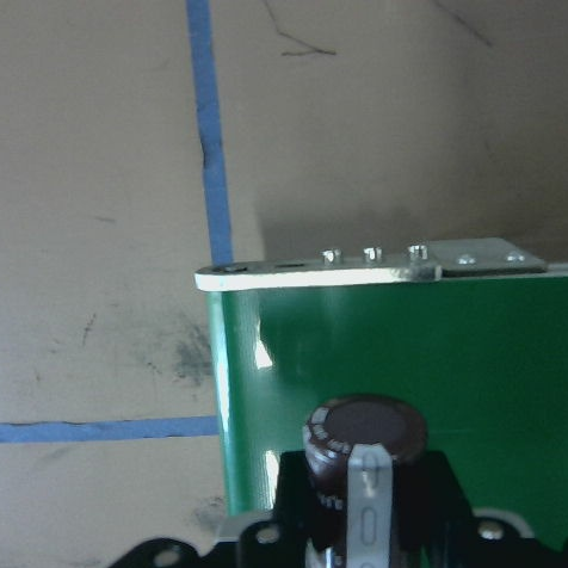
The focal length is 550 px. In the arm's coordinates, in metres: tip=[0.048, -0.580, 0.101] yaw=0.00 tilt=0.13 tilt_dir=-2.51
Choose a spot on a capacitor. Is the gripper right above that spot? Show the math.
Capacitor: at (363, 444)
Going straight down, the gripper lands at: (361, 486)
Gap right in the picture ≈ 0.001 m
Gap up in the picture ≈ 0.021 m
Picture right, in the arm's axes = (cos(yaw), sin(yaw)) = (cos(0.00), sin(0.00)) = (1.000, 0.000)
Picture up, in the arm's axes = (-sin(yaw), cos(yaw)) = (0.000, 1.000)
Move = gap right × picture right + gap up × picture up = 0.001 × (1.000, 0.000) + 0.021 × (0.000, 1.000) = (0.001, 0.021) m
New position = tip + move = (0.048, -0.580) + (0.001, 0.021) = (0.049, -0.559) m
Length of the move = √(0.001² + 0.021²) = 0.021 m
Lined up (within 0.02 m)? 0.021 ≥ 0.02, so no
